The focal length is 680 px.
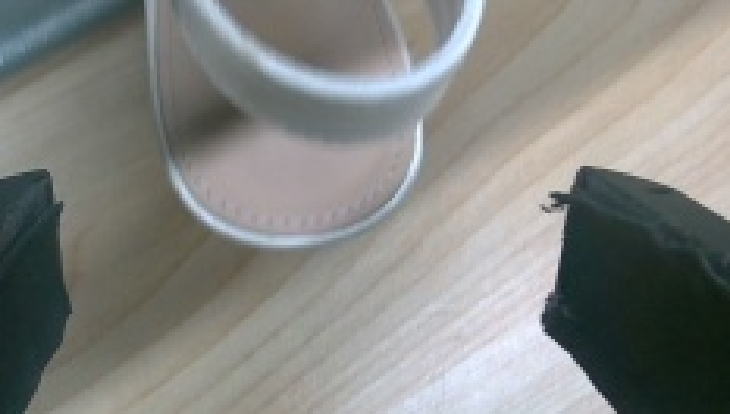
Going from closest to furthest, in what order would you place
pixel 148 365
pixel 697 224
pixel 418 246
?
pixel 697 224 → pixel 148 365 → pixel 418 246

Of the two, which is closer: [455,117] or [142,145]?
[142,145]

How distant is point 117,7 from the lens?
0.184m

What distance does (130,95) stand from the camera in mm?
185

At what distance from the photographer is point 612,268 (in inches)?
3.84

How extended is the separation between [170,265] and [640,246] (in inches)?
4.95

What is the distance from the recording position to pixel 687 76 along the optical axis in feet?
0.734

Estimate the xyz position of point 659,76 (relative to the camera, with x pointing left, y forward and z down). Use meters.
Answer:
(-0.088, 0.222, -0.039)

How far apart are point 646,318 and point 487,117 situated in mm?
123

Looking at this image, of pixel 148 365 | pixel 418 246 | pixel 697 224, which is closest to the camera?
pixel 697 224

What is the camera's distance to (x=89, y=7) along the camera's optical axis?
7.15 inches

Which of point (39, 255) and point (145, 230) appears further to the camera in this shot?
point (145, 230)

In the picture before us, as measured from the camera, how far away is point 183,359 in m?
0.179

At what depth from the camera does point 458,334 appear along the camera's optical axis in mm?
197

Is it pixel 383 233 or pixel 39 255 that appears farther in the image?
pixel 383 233

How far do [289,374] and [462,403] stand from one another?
0.162 ft

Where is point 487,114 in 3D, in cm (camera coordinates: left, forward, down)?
(-3.5, 20.8, -2.7)

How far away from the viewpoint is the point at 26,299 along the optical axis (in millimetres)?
88

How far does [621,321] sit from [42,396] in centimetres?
14.5

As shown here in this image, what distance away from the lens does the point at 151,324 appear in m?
0.178

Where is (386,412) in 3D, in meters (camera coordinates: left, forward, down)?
(-0.005, 0.190, 0.057)

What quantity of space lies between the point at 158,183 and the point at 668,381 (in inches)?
5.39

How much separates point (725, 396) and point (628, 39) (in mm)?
163
